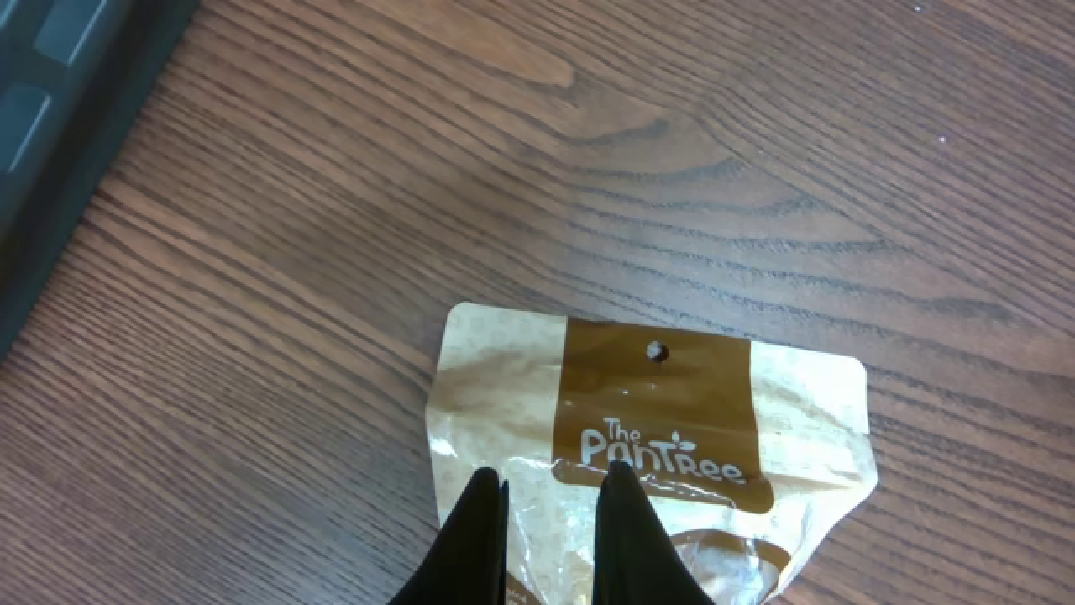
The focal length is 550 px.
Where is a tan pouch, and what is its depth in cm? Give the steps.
Position in the image: (729, 414)
Edges: (431, 446), (861, 501)
Apparent span = √((861 - 431)² + (501 - 446)²) = 434 px
Real span ≈ 14.7 cm
Depth = focal length × real span / apparent span = 550 × 14.7 / 434 = 18.6 cm
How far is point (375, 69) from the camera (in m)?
0.210
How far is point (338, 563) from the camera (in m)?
0.207
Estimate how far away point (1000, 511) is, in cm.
20.3
